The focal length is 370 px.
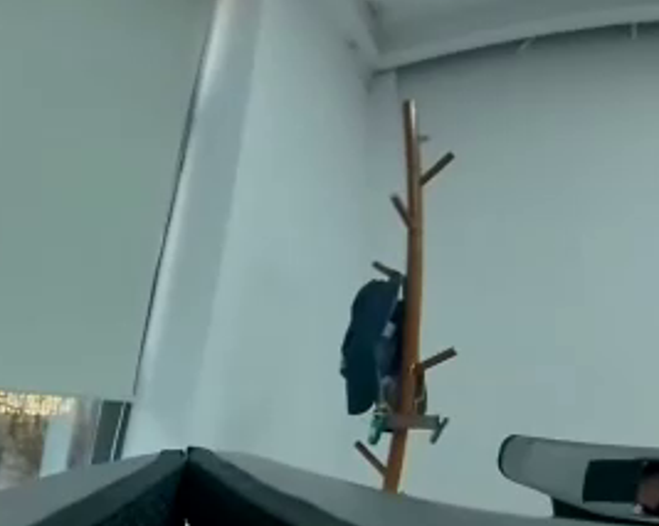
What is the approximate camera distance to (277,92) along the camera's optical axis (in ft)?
3.946

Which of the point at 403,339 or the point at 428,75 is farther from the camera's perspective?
the point at 428,75

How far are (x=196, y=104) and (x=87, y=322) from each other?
78.0 cm

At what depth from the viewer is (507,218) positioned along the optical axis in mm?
1730

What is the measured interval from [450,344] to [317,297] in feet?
2.124

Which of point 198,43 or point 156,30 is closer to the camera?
point 156,30

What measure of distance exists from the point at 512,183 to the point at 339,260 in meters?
0.878

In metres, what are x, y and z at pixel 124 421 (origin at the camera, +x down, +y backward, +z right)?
(0.453, -0.878, -0.535)

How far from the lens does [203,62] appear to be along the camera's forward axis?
1.153 meters

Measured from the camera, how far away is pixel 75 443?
32.53 inches

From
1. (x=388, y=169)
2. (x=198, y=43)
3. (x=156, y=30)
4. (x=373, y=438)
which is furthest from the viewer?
(x=388, y=169)

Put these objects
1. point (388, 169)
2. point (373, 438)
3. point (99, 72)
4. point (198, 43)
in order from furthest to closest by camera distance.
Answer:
1. point (388, 169)
2. point (198, 43)
3. point (99, 72)
4. point (373, 438)

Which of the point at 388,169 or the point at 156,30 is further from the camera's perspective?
the point at 388,169

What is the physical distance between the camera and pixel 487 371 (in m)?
1.572

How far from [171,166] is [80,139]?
31.5 cm

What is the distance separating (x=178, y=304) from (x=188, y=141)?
0.526 m

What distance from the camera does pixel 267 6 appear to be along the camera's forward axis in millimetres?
1192

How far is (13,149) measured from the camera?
57.6 cm

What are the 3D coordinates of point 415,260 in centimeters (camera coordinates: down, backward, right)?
(-0.5, -81.2, 17.6)

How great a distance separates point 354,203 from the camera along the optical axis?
177.2 cm

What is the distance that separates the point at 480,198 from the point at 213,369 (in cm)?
144.1

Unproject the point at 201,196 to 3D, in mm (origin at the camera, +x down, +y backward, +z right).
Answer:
(-193, -1011, -351)

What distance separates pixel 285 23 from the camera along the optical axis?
4.251 feet
